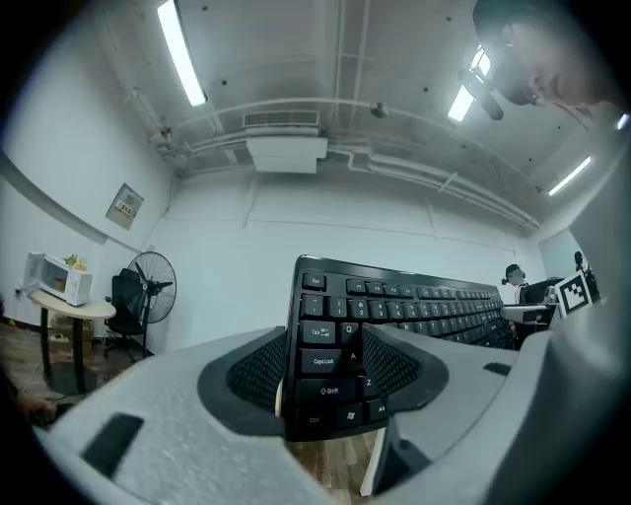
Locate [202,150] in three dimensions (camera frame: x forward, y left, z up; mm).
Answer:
(772, 807, 716)

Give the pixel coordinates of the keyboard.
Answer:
(414,301)

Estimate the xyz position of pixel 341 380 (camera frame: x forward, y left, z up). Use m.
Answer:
(0.078, -0.016, -0.084)

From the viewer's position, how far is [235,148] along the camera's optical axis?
2.684 ft

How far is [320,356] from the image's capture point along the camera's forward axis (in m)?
0.085

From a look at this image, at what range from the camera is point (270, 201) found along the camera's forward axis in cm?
87.7

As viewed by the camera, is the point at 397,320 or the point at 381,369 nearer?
the point at 381,369

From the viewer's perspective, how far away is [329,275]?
0.371 ft

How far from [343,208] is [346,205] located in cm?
3.1

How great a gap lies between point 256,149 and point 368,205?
2.814 feet

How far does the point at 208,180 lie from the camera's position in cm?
79.6

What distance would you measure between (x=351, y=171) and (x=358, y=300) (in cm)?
108.6

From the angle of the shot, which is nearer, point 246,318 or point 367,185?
point 246,318

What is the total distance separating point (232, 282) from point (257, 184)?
2.001ft

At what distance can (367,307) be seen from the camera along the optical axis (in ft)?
0.343

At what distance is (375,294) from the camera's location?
0.110m

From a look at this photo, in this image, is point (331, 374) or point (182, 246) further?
point (182, 246)

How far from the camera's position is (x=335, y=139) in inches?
37.04
